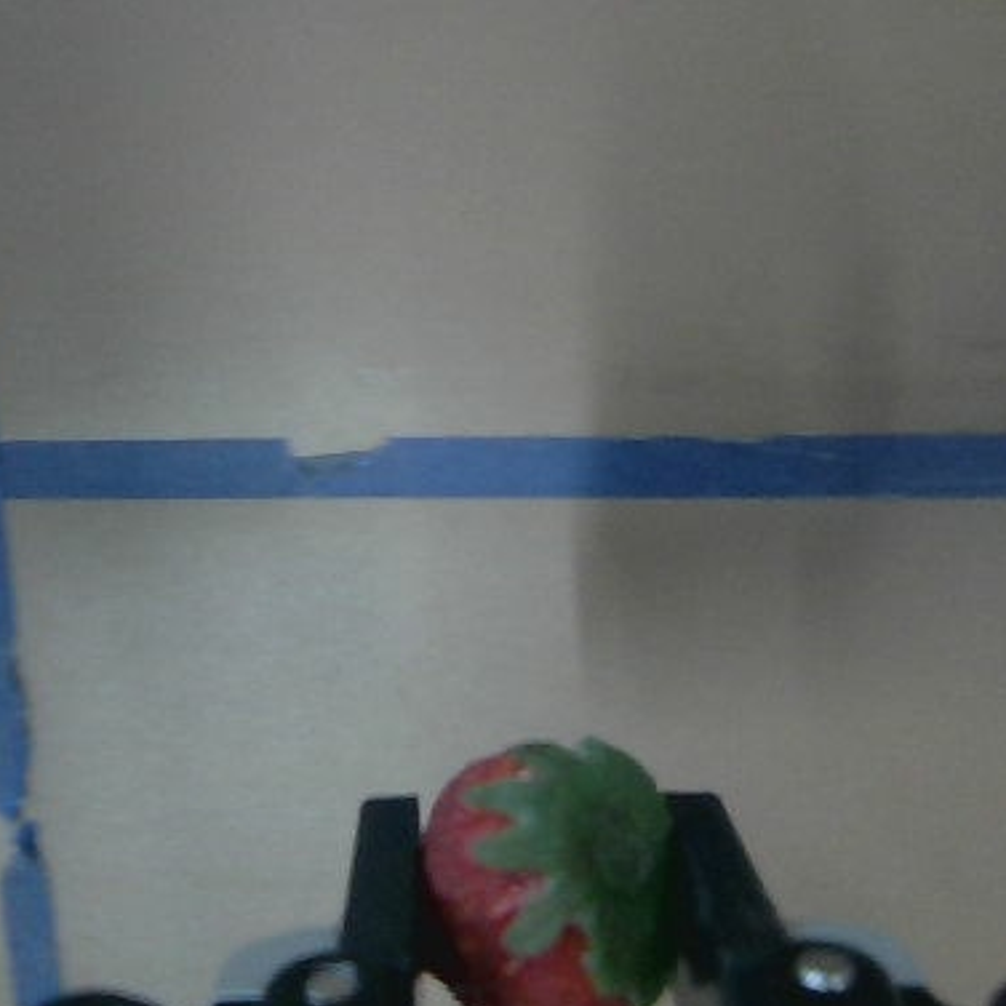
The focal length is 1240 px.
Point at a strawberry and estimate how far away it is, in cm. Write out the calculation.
Location: (545, 857)
Opposite edges: (432, 902), (667, 891)
Size in pixels = √((667 − 432)² + (902 − 891)²) = 235 px
Actual size ≈ 2.6 cm
Depth = focal length × actual size ÷ size in pixels = 1240 × 2.6 ÷ 235 = 13.7 cm
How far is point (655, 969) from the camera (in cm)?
13.4
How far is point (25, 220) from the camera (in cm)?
19.7
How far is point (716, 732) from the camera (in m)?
0.200
